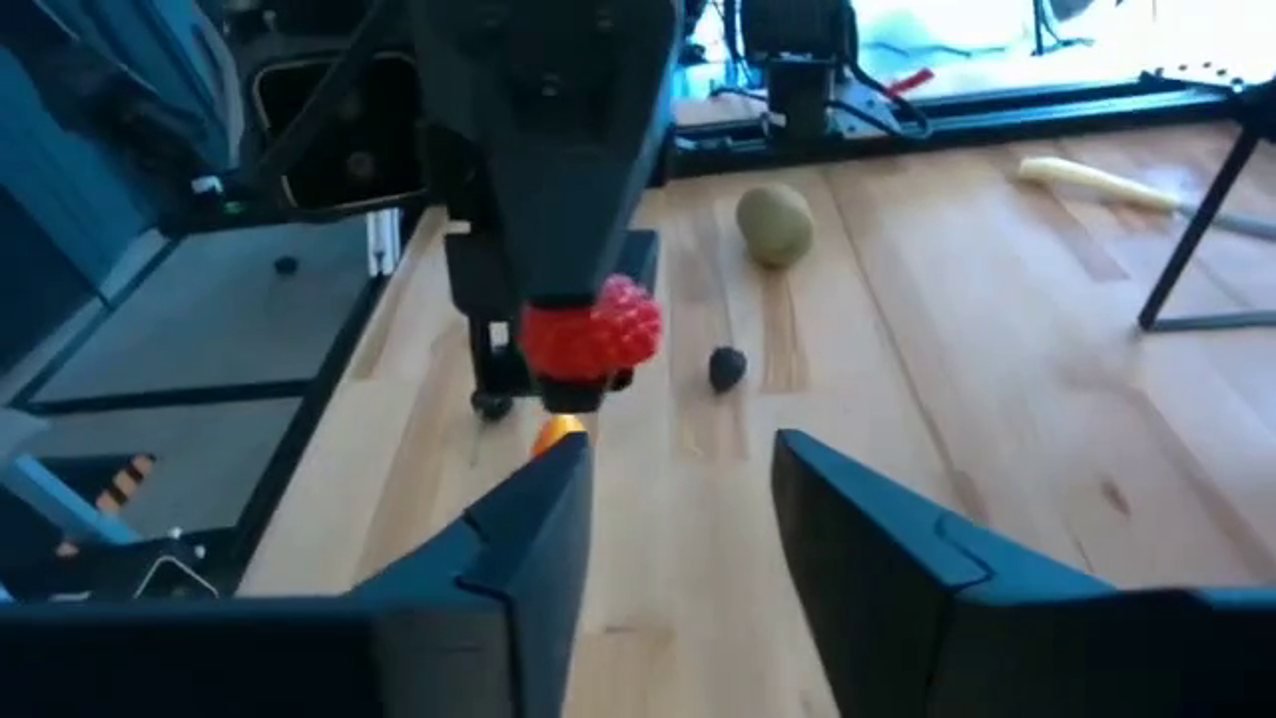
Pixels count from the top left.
Side to side, the width of the brownish-green kiwi-like fruit is about 5.0 centimeters.
